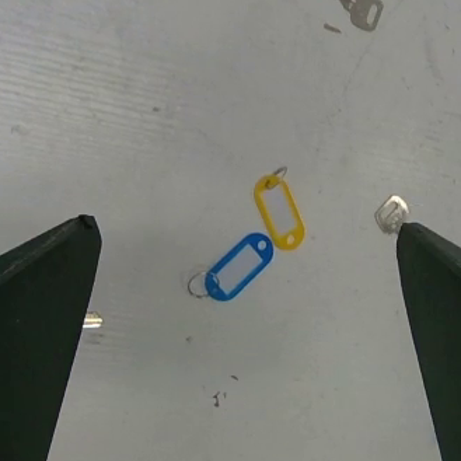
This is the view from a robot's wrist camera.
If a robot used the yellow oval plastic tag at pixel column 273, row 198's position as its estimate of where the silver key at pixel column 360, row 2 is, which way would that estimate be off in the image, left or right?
left
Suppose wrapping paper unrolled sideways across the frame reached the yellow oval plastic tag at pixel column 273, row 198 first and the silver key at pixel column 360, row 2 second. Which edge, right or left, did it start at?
left
